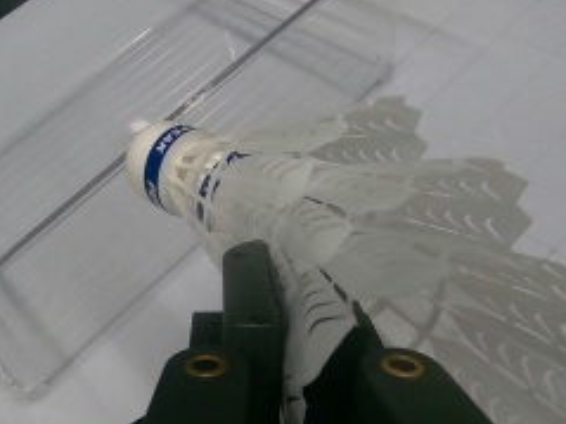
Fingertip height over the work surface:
9.9 centimeters.
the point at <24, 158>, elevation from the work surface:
0.0 centimeters.
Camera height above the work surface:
20.1 centimeters.
